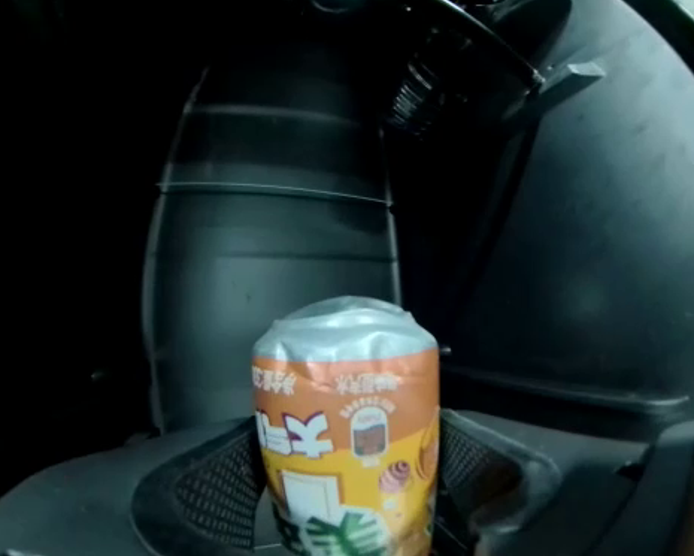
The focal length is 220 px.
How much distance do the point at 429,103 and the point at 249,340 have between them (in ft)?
0.96

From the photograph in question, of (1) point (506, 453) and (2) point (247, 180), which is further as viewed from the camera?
(2) point (247, 180)

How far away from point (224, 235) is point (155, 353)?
0.467 ft

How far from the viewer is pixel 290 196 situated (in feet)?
0.85

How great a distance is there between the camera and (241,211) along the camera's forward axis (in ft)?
0.78

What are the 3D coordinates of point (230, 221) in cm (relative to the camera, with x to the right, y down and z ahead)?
(-12.7, -6.3, 23.2)

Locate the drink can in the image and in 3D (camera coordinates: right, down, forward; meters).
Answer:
[348,417], at (0.000, 0.035, 0.051)

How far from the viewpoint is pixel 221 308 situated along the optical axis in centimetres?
21.3

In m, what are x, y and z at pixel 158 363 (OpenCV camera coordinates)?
(-0.192, 0.081, 0.179)

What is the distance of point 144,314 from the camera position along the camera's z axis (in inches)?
7.18

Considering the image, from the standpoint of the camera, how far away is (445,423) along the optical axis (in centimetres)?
6.7

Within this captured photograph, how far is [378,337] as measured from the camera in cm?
5.9

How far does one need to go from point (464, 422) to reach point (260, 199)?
0.27 meters

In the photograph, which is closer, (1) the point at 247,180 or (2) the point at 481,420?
(2) the point at 481,420

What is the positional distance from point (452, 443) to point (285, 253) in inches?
8.94

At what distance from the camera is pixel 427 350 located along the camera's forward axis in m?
0.06

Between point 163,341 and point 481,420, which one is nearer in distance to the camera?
point 481,420

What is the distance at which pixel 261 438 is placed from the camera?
0.197ft
